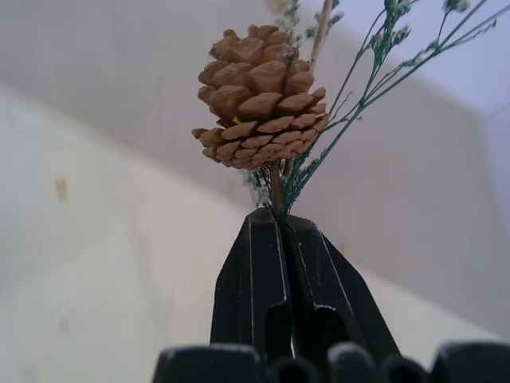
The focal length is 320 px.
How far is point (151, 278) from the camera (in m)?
0.224
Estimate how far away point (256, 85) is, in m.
0.084
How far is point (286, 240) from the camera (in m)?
0.084
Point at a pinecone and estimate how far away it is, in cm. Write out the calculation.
Location: (257, 81)
Edges: (198, 97), (323, 97)
Apparent size = 323 - 198 = 125 px
Physical size ≈ 3.6 cm
Distance = focal length × physical size / apparent size = 320 × 3.6 / 125 = 9.2 cm
